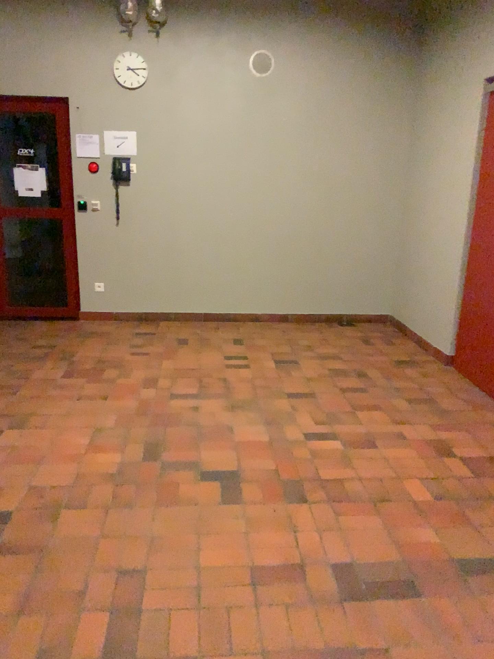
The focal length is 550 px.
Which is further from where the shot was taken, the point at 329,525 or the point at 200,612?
the point at 329,525

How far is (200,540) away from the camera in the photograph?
7.45 feet

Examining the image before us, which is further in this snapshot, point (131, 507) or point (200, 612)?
point (131, 507)

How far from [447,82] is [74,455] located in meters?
4.10

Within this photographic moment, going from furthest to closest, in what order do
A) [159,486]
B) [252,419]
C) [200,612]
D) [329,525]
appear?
[252,419], [159,486], [329,525], [200,612]

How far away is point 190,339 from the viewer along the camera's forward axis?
4949mm

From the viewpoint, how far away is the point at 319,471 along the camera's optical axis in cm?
283

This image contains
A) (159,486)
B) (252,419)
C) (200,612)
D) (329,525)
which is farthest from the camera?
(252,419)

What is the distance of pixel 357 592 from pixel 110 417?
1881 millimetres

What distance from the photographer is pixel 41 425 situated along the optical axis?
3.23 metres

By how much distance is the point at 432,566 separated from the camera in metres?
2.15

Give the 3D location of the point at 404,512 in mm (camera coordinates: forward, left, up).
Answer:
(2494, -720, -866)

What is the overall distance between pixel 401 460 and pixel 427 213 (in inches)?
109

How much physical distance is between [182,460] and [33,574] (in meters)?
0.99

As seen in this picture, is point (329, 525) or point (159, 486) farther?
point (159, 486)

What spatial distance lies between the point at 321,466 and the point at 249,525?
25.2 inches

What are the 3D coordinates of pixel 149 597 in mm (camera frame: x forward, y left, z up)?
(1957, 346, -983)

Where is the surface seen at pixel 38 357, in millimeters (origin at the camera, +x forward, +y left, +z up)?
(4355, 1650, -283)

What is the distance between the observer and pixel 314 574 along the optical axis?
6.88 ft

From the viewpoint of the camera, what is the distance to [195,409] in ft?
11.6

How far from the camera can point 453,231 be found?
4.38 meters

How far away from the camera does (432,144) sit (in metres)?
4.89

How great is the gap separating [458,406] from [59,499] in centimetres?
258
